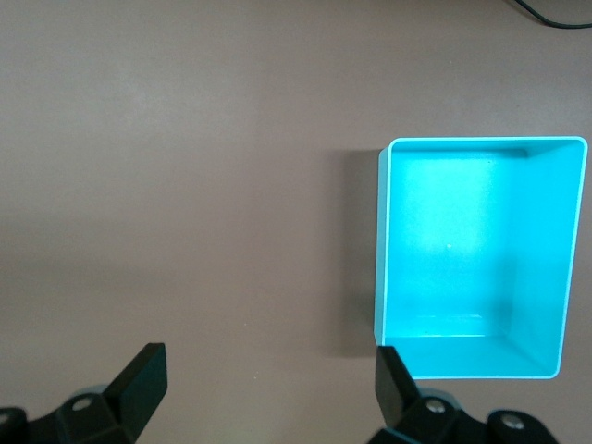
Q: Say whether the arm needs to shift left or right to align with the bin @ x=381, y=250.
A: right
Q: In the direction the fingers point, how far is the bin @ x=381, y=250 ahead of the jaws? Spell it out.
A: thirty-three centimetres
